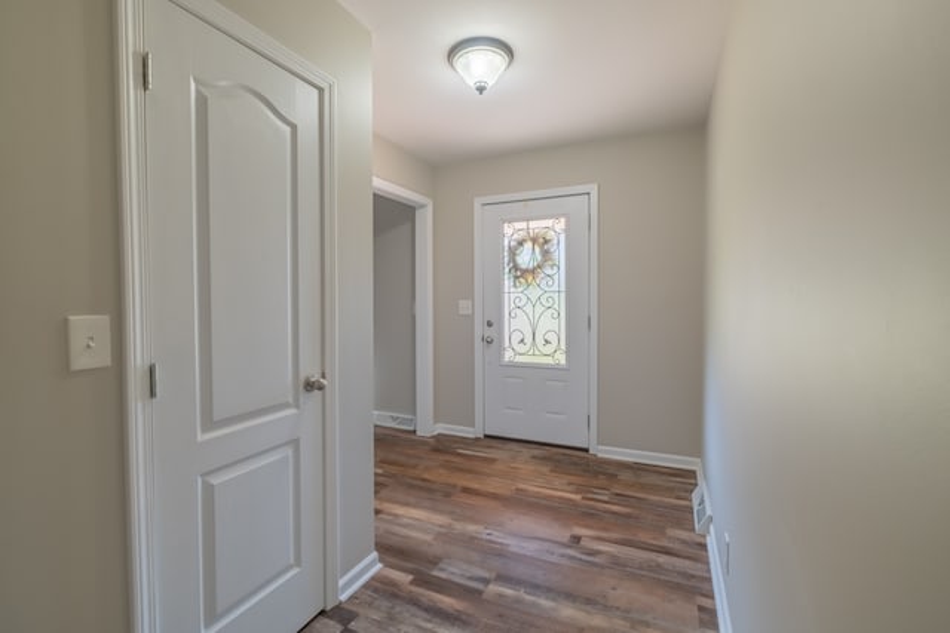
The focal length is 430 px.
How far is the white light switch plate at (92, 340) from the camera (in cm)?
102.4
